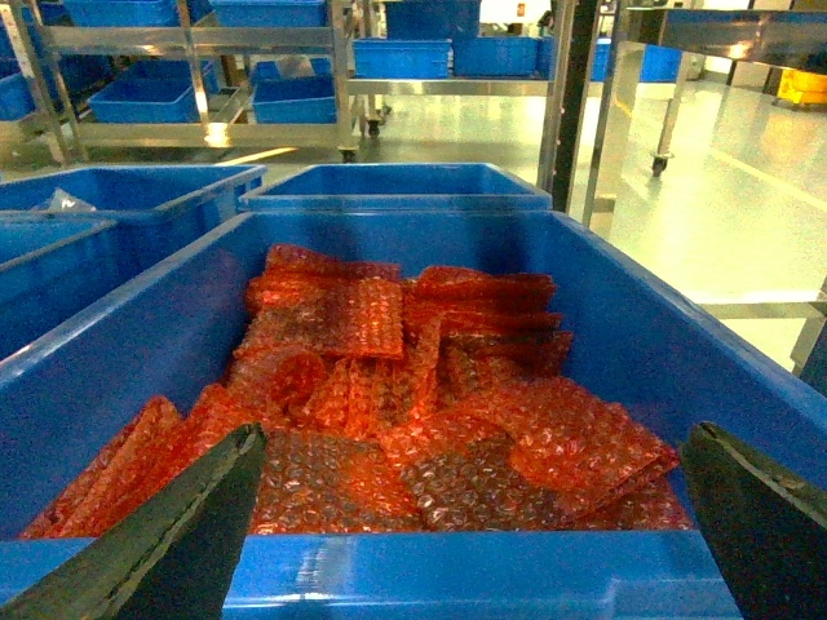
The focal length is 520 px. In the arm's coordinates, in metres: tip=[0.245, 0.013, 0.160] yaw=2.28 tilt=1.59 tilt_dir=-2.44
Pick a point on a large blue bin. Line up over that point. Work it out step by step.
Large blue bin: pixel (507, 581)
Spot straight below the gripper: (459, 586)
Offset right in the picture: about 0.012 m
Offset up in the picture: about 0.002 m
Picture right, in the arm's axes = (cos(yaw), sin(yaw)) = (cos(2.28), sin(2.28)) = (-0.651, 0.759)
Picture up, in the arm's axes = (-sin(yaw), cos(yaw)) = (-0.759, -0.651)
Move = offset right * picture right + offset up * picture up = 0.012 * (-0.651, 0.759) + 0.002 * (-0.759, -0.651) = (-0.009, 0.008) m
Goal = tip + move = (0.245, 0.013) + (-0.009, 0.008) = (0.236, 0.021) m
Distance to move = sqrt((-0.009)^2 + 0.008^2) = 0.012 m
Already lined up (within 0.02 m)? 0.012 < 0.02, so yes
